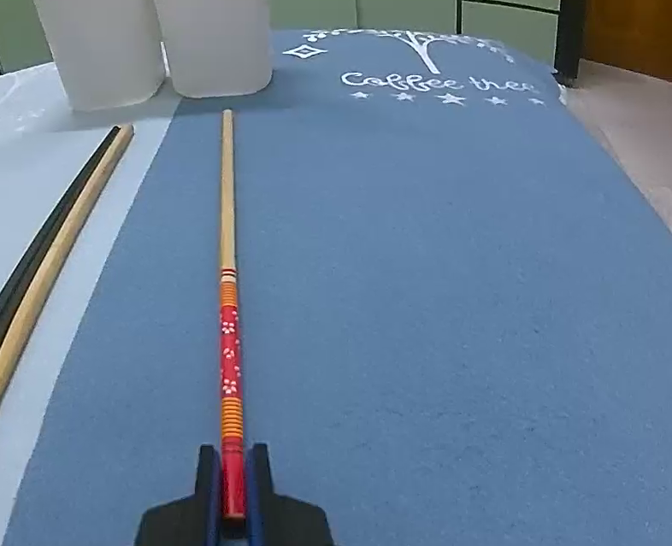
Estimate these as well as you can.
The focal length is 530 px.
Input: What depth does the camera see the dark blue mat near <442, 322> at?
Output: It's about 6.5 inches away.
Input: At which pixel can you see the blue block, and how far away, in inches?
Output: I'd need a view that shows the blue block, and this one doesn't.
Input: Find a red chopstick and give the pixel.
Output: <229, 339>
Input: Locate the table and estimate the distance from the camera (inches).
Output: <528, 305>, 6.8 inches
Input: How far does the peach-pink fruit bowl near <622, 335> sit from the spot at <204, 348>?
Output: No peach-pink fruit bowl in view, so I can't say.
